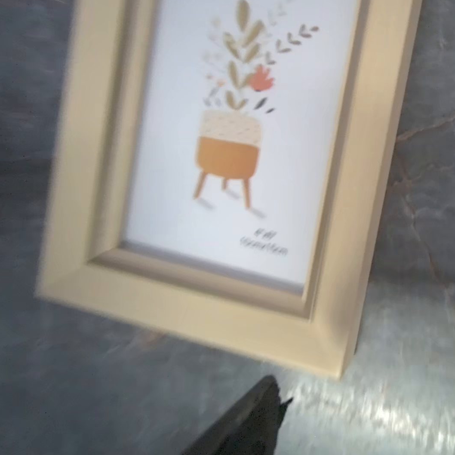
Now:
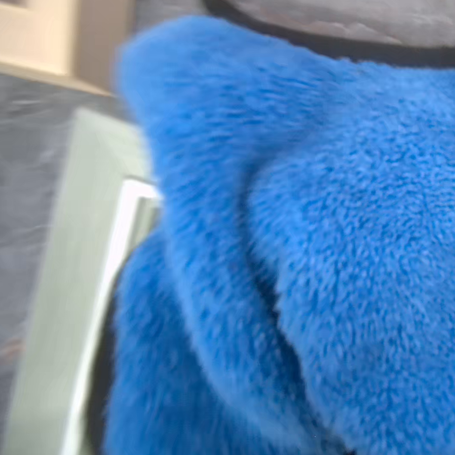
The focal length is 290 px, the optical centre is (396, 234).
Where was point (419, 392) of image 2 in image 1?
moved
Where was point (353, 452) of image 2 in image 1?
moved
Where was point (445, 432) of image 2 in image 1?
moved
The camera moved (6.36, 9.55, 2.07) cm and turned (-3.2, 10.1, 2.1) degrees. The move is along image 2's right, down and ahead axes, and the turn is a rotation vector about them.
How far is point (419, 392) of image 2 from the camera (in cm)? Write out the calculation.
Same point in image 1: it moved, so can't triangulate
Estimated depth ~ 6.8 cm
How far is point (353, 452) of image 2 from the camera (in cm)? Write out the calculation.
Same point in image 1: it moved, so can't triangulate
Estimated depth ~ 6.4 cm
